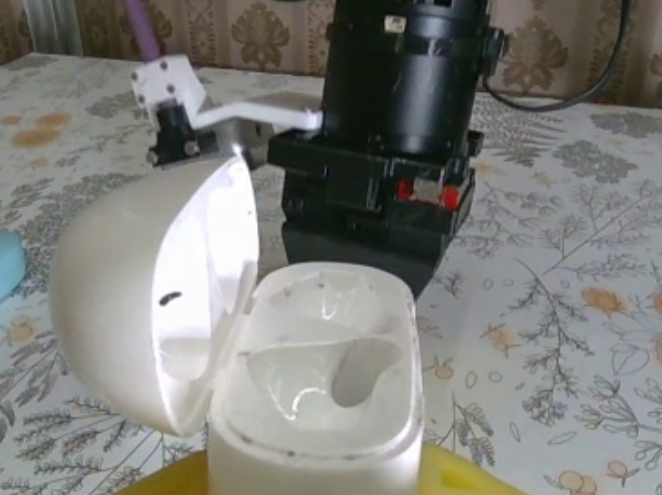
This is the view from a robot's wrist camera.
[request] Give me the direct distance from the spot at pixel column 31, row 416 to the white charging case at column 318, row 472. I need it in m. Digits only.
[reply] 0.275
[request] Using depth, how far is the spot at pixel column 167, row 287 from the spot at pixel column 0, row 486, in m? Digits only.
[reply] 0.242
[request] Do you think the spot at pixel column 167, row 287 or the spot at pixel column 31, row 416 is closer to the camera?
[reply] spot at pixel column 167, row 287
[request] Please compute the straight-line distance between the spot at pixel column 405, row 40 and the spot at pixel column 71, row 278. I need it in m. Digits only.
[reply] 0.187
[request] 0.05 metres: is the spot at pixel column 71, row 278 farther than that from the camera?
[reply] Yes
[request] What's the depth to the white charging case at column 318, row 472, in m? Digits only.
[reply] 0.062
